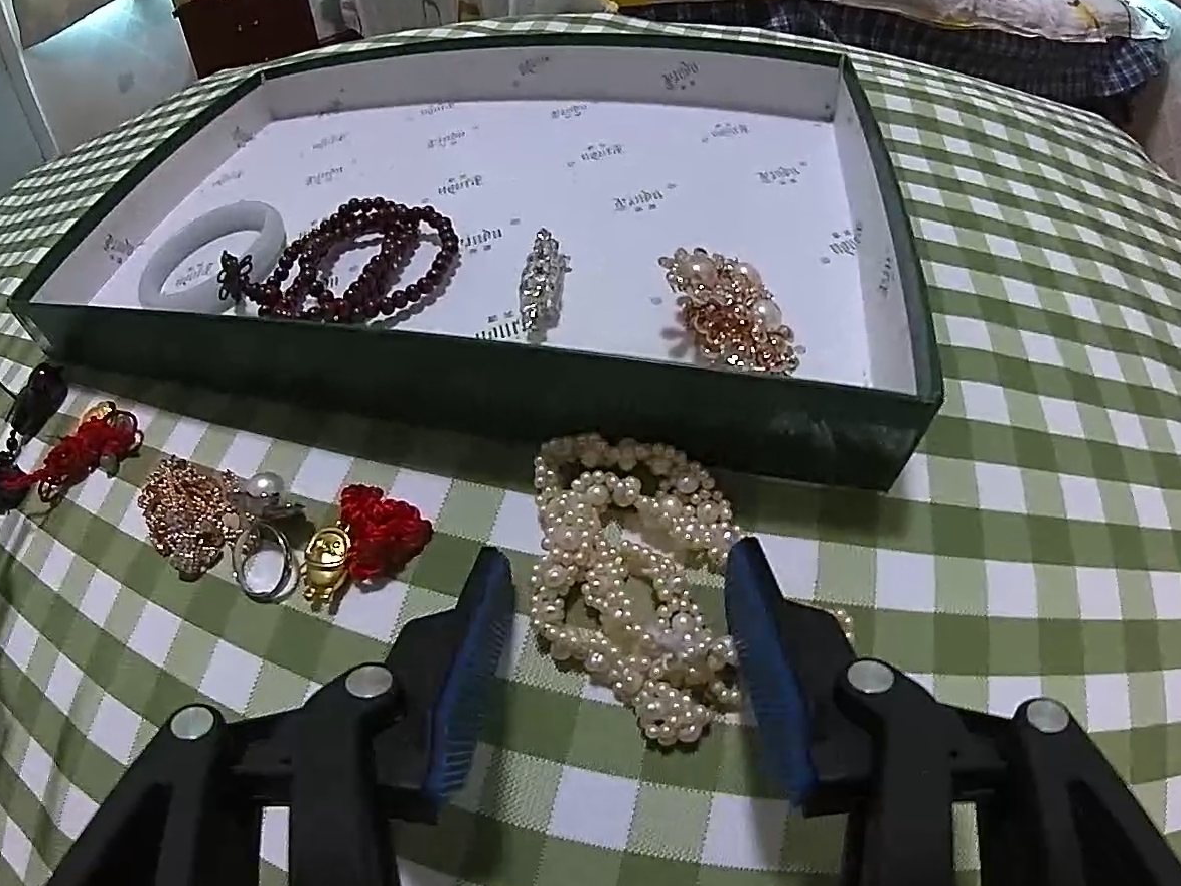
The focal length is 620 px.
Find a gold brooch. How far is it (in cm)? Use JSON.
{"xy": [732, 314], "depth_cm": 16.0}
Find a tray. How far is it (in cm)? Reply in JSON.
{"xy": [898, 284], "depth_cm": 14.7}
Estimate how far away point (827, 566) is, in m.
0.127
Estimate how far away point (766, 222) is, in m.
0.205
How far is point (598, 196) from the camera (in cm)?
21.9
